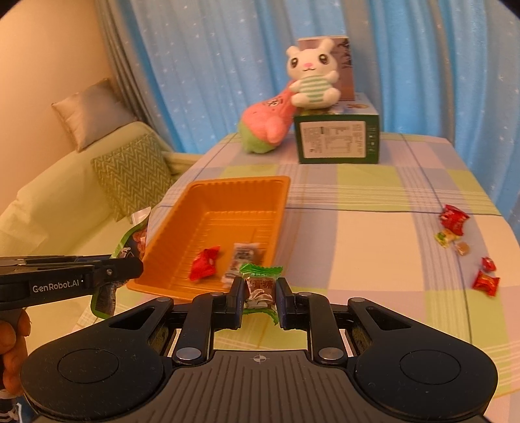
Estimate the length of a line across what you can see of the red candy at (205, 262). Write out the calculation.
Physical size ~ 3.5 cm
Edges: (193, 261), (214, 264)
Size in the image = sqrt((214 - 193)**2 + (264 - 261)**2) = 21 px
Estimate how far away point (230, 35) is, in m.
0.756
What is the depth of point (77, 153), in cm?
104.8
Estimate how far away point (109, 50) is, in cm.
105.7
